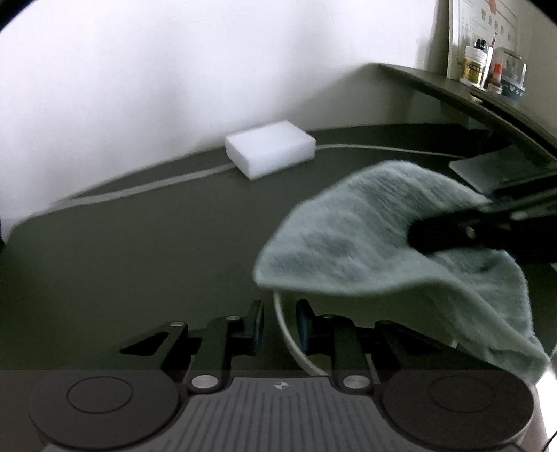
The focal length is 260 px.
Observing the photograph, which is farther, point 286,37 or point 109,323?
point 286,37

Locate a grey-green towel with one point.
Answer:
(376, 243)

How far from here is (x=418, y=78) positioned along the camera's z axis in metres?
0.30

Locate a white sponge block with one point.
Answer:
(269,149)

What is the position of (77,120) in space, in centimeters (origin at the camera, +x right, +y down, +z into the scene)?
(-27.8, -14.8, 24.9)

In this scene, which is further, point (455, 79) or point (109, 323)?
point (455, 79)

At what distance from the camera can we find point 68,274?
210 millimetres

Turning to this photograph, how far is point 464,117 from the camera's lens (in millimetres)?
307

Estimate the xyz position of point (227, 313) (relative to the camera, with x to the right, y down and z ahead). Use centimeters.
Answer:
(-4.2, 6.5, 19.1)

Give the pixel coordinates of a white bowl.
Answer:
(286, 332)

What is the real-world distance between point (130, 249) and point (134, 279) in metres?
0.04

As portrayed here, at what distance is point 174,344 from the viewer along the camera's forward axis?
0.239ft

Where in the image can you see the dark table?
(122, 250)

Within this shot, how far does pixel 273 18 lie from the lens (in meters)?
0.26

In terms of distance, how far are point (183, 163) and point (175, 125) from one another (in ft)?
0.19

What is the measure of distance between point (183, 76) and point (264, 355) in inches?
12.94

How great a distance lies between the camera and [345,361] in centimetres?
6.5

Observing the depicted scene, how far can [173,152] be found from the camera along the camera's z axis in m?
0.35

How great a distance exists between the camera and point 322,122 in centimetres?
40.7

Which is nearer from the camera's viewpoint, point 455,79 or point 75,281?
point 75,281

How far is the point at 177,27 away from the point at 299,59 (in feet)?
0.58
